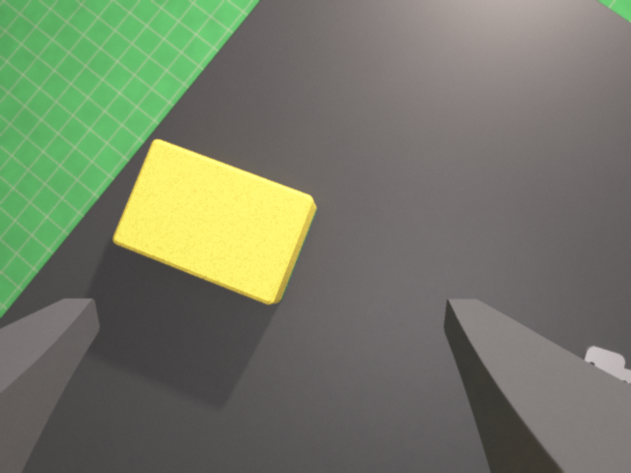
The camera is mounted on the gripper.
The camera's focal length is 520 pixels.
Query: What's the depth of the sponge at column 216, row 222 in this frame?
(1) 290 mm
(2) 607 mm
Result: 1
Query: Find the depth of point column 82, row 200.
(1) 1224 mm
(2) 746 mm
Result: 1
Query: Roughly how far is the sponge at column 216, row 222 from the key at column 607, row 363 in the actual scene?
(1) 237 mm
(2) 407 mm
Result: 1
